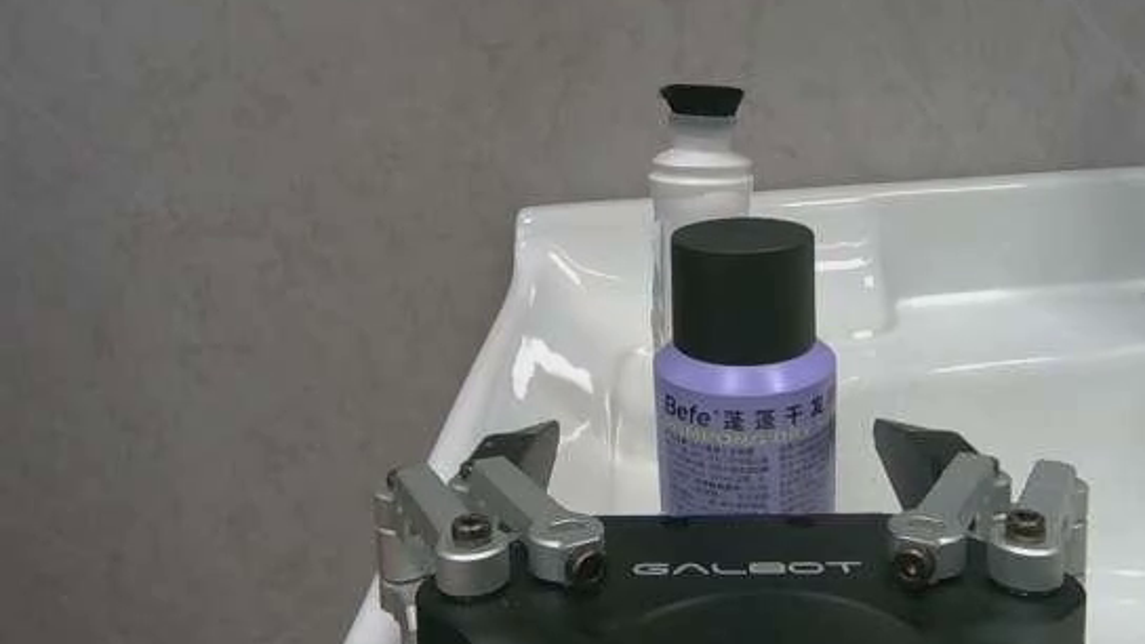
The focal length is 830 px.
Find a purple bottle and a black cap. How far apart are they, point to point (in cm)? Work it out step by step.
Purple bottle: at (746, 377), depth ≈ 18.5 cm
Black cap: at (741, 268), depth ≈ 18.1 cm
Gap in the image plane ≈ 2.5 cm
Depth gap = 18.5 − 18.1 = 0.4 cm
Distance = √(gap in the image plane² + depth gap²) = √(2.5² + 0.4²) = 2.5 cm
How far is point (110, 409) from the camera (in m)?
0.527
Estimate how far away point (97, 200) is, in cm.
49.3
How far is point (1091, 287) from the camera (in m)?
0.510
